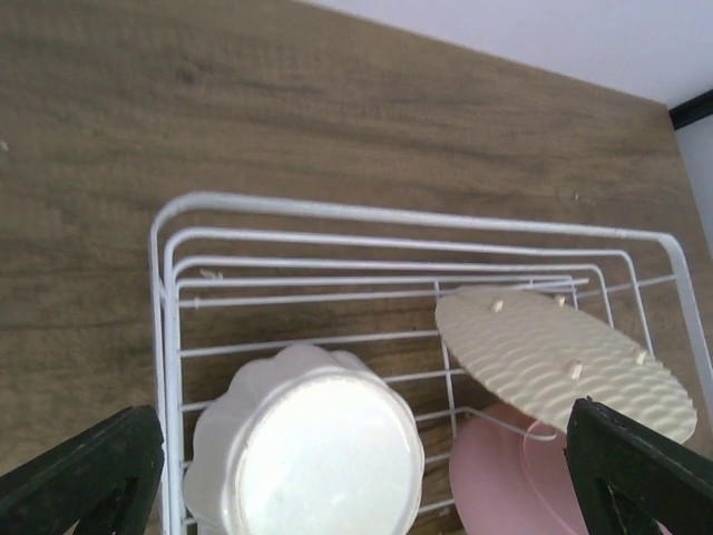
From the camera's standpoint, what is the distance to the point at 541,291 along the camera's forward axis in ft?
1.447

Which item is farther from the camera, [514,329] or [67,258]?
[514,329]

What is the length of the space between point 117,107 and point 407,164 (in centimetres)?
22.7

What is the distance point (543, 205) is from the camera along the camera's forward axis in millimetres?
474

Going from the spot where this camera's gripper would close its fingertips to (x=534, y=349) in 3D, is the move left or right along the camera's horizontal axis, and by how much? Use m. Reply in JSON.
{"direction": "right", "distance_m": 0.109}

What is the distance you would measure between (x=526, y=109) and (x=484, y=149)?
0.339 ft

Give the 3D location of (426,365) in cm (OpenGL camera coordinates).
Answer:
(5.2, -7.5, -35.0)

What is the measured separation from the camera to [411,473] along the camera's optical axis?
0.249 metres

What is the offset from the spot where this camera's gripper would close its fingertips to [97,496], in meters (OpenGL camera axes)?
(-0.046, -0.004, 0.022)

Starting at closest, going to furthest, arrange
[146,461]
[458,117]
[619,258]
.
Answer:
[146,461] < [458,117] < [619,258]

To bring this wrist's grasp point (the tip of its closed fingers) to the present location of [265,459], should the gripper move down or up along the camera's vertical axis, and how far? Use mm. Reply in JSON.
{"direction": "down", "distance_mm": 58}

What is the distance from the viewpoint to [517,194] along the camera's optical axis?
456 millimetres

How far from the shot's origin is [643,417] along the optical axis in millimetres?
239

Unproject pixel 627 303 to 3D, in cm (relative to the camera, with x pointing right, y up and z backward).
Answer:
(31.6, -3.8, -51.3)

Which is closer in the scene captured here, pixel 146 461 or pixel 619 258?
pixel 146 461

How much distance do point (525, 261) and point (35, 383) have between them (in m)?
0.404

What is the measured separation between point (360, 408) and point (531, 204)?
0.323m

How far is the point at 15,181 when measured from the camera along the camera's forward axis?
0.791ft

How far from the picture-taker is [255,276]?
0.298 m

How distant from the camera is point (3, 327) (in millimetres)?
224

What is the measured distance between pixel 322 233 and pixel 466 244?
145mm

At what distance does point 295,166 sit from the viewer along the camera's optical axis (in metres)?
0.332

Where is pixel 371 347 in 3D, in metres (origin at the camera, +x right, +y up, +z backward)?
(0.008, -0.057, -0.330)

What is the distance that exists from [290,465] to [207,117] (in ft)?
0.771

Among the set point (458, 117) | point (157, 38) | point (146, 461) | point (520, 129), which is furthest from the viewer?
point (520, 129)

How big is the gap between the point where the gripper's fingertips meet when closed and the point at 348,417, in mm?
150

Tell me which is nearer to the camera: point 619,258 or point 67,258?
point 67,258
